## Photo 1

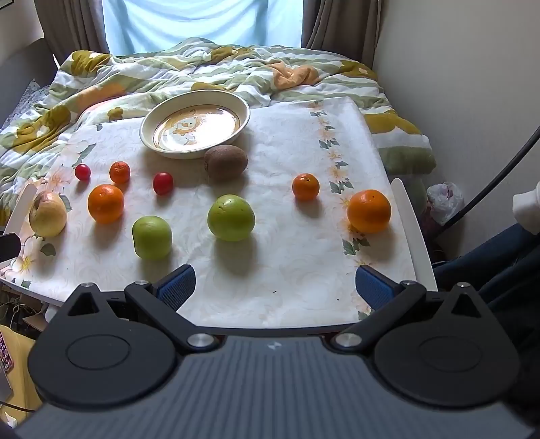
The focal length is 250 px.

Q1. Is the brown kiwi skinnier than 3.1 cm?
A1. no

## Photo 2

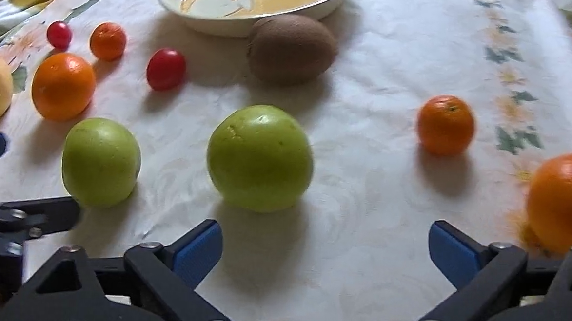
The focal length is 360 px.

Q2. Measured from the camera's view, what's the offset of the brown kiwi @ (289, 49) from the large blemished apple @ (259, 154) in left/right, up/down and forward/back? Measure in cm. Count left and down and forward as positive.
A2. (-0.7, -6.6, 6.9)

